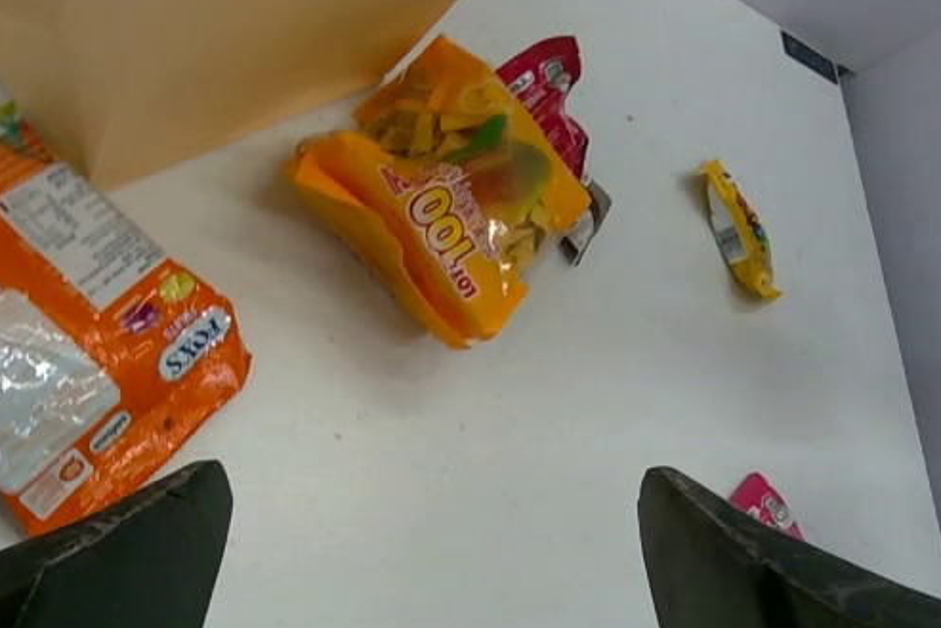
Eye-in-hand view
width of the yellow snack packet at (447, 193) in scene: 12.4 cm
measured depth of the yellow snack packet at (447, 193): 37.3 cm
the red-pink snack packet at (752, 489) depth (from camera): 58.3 cm
